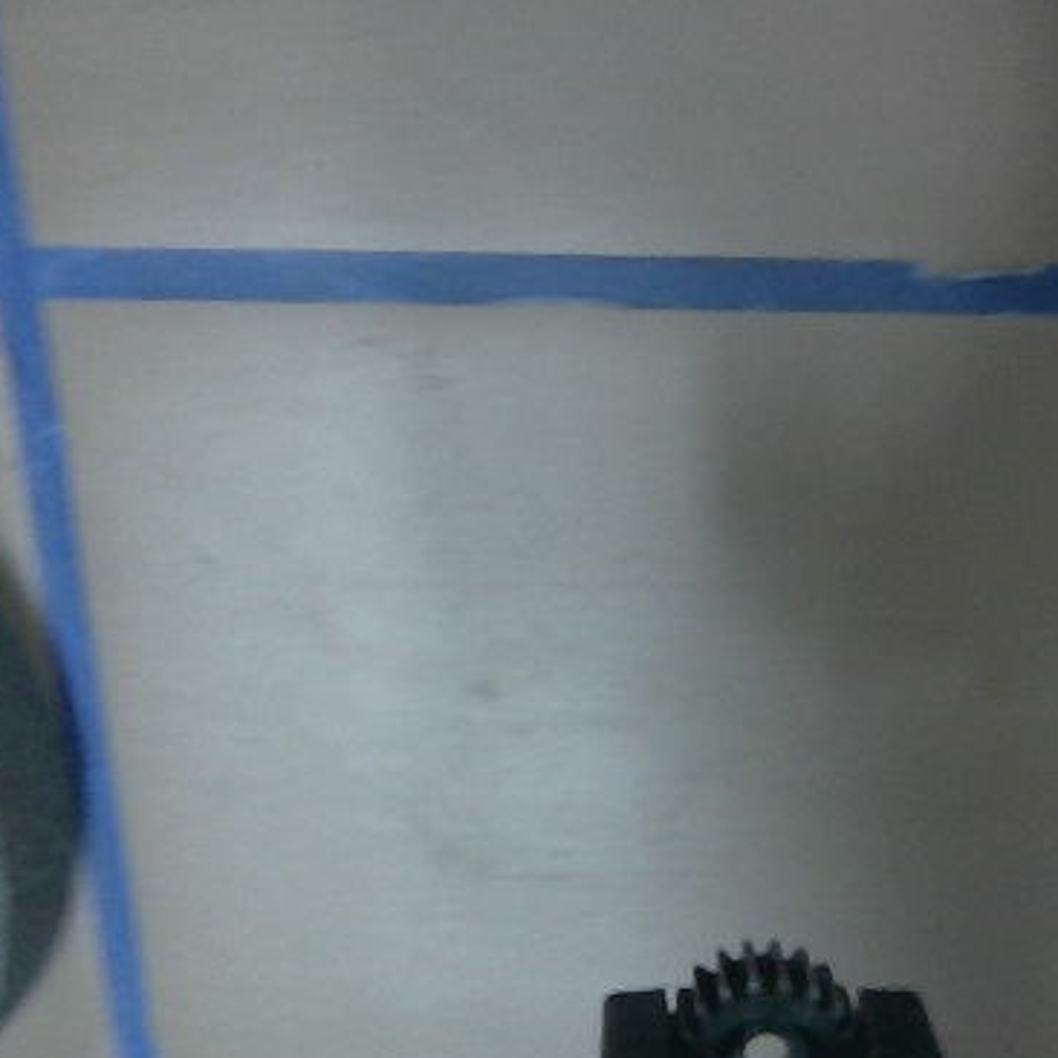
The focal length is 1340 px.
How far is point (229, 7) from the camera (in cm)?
24.0
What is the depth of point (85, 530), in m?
0.279
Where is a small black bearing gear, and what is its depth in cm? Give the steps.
Location: (770, 1033)
Edges: (677, 1053), (859, 1053)
Apparent size = 859 - 677 = 182 px
Real size ≈ 2.0 cm
Depth = focal length × real size / apparent size = 1340 × 2.0 / 182 = 14.7 cm
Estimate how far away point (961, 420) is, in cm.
25.5
